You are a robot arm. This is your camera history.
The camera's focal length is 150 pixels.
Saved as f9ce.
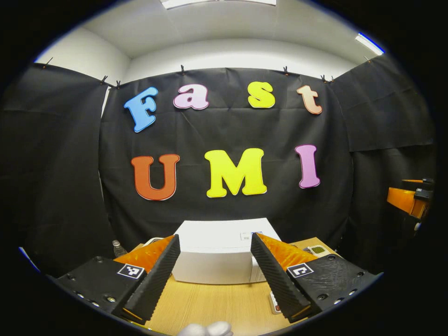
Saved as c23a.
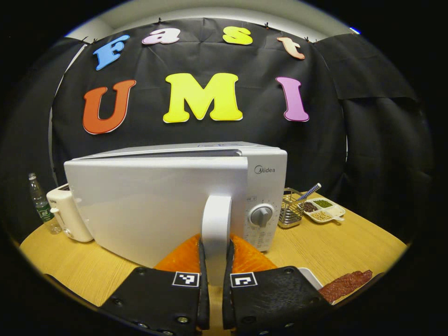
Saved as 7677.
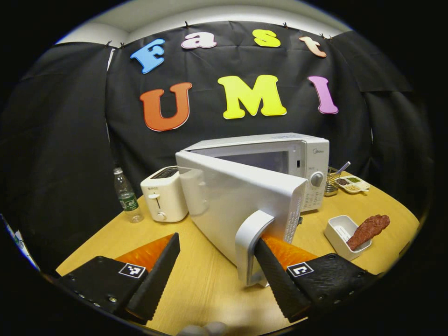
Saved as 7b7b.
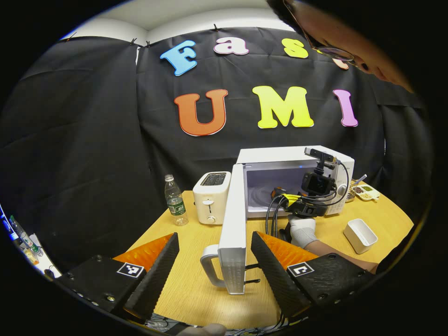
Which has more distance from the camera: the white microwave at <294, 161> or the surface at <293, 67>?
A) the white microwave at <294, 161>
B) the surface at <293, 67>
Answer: B
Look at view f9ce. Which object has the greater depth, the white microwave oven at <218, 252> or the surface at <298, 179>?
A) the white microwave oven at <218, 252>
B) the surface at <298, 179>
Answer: B
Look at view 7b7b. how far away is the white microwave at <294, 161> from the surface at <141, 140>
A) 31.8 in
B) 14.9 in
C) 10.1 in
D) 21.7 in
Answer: A
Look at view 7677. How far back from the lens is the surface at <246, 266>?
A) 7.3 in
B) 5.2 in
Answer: B
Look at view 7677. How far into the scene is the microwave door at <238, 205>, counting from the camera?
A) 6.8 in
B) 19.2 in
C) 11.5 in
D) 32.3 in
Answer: A
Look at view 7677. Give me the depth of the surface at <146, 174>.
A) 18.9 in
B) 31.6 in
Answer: B
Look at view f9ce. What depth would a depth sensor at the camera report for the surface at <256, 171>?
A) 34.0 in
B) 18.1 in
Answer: A
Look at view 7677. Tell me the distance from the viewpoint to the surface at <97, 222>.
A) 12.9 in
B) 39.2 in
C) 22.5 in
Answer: C
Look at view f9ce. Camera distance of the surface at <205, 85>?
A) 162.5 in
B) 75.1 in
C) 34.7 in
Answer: C
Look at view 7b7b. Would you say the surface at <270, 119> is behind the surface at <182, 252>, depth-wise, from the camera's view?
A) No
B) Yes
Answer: B
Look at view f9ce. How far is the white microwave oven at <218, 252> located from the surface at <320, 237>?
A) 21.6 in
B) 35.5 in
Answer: B
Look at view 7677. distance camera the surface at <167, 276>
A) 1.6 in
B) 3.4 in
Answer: B
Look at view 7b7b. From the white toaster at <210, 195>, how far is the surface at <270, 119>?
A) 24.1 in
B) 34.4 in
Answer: A
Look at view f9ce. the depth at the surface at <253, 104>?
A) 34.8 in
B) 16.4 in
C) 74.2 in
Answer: A
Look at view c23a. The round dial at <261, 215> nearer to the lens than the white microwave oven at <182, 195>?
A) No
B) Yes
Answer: A
